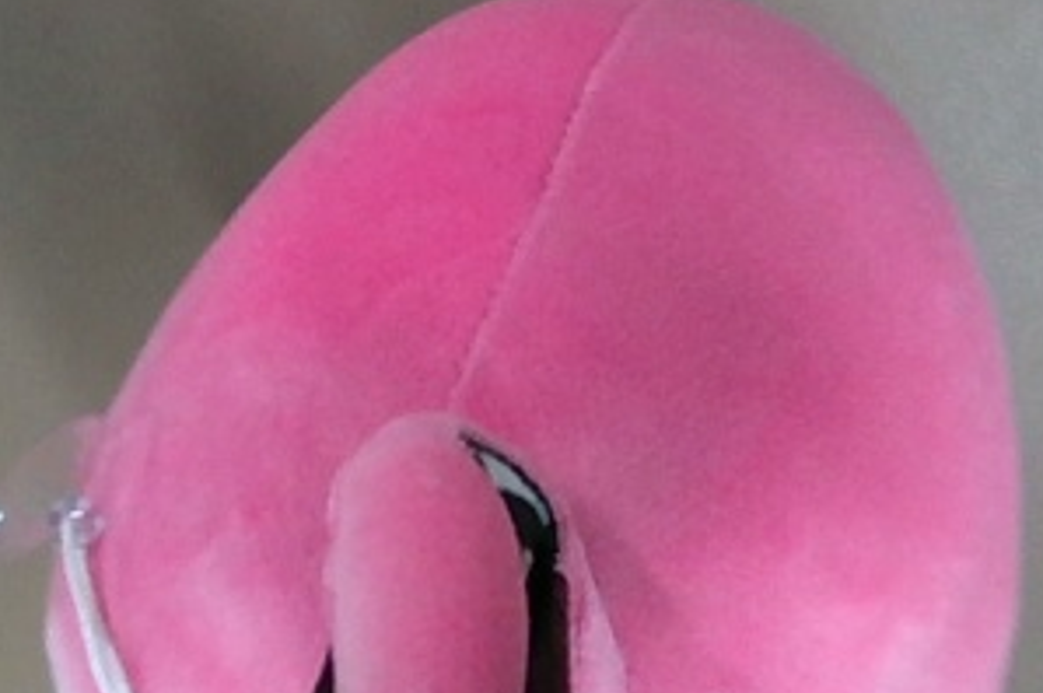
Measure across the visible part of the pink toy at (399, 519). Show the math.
Real size: about 14.7 cm
Endpoints: (52, 646), (989, 306)
Apparent size = sqrt((989 - 52)^2 + (646 - 306)^2) = 997 px
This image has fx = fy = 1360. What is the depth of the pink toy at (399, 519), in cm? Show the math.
Distance = focal length * real size / apparent size = 1360 * 14.7 / 997 = 20.1 cm
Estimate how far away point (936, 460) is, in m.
0.20
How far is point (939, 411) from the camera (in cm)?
19.9
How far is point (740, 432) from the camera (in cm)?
18.7
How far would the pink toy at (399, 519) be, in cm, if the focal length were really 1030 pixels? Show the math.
Distance = focal length * real size / apparent size = 1030 * 14.7 / 997 = 15.2 cm
